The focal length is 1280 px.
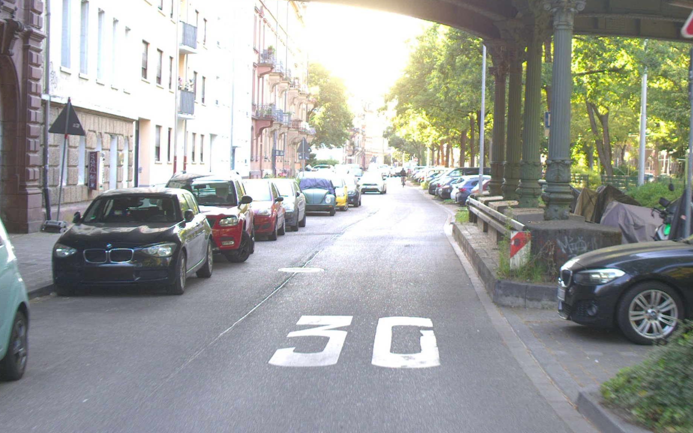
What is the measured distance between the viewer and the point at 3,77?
26.5m

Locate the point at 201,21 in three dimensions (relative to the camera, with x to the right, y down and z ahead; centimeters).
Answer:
(-624, -830, 5508)

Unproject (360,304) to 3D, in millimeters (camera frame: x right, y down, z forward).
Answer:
(183, 1130, 16593)

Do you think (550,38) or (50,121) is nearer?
(550,38)

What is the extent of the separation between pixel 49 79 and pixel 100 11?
21.4 ft

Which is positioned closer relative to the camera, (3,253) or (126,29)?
(3,253)

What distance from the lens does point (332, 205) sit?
154ft

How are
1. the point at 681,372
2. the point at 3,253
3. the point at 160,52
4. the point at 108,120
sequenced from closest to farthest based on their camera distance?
1. the point at 681,372
2. the point at 3,253
3. the point at 108,120
4. the point at 160,52

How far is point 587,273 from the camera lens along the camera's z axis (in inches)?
505

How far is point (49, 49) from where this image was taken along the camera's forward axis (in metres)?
27.9

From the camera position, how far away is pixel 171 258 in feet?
56.0

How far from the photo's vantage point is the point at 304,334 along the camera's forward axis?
13513 mm

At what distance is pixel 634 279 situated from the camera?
12.4m

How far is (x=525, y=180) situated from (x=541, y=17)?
511 centimetres

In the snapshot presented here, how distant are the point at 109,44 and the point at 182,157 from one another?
15199 mm

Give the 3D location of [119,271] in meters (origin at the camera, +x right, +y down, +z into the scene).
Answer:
(-2.97, 0.72, 16.78)

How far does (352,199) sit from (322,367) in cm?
4127

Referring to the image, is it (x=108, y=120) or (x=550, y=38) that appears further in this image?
(x=108, y=120)

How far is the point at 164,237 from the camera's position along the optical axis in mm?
17180

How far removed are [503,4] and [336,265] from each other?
6932 mm

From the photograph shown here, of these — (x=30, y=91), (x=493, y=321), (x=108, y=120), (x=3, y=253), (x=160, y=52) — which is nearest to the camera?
(x=3, y=253)

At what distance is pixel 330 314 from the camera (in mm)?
15400

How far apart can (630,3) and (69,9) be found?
12948mm
